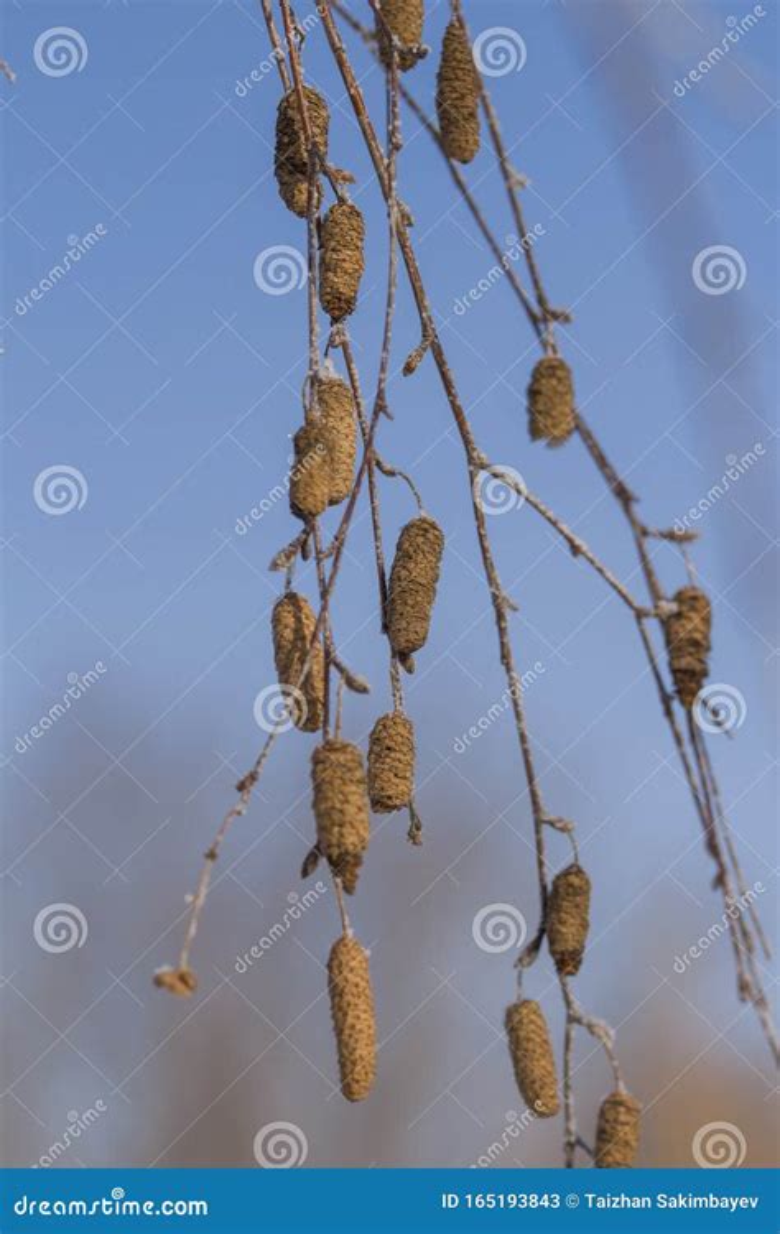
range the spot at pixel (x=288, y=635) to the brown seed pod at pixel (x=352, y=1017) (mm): 69
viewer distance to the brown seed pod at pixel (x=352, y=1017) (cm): 45
